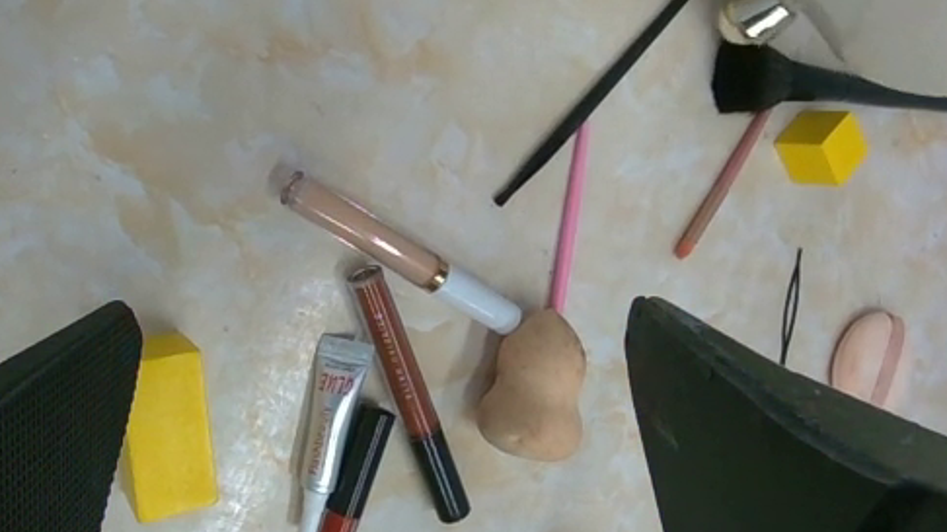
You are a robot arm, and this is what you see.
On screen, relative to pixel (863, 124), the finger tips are lower.
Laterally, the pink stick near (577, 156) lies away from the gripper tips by 8 centimeters right.
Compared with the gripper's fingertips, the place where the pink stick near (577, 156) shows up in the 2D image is higher.
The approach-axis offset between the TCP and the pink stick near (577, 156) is 15 centimeters.
